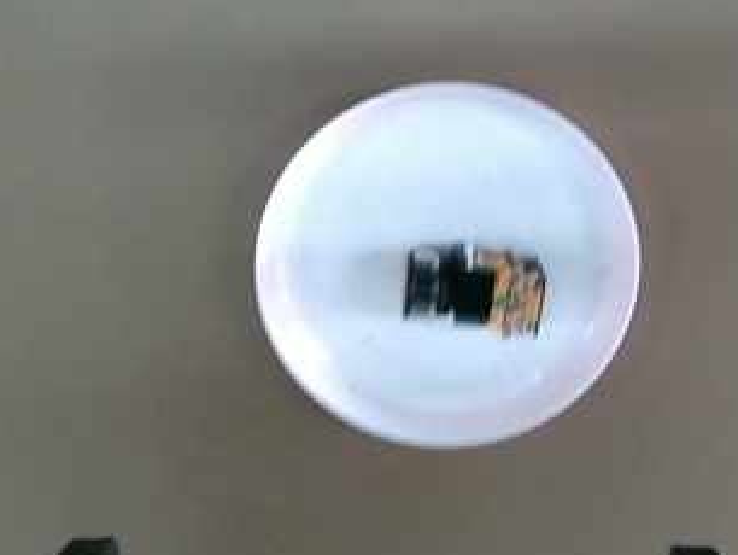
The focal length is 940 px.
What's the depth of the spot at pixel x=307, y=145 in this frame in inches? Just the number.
16.9
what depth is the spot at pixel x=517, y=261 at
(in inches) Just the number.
17.8
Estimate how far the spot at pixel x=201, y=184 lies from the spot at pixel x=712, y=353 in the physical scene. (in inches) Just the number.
10.7
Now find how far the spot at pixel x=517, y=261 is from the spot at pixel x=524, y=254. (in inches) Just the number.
0.4
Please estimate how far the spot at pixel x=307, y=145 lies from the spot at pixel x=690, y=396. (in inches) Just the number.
9.4
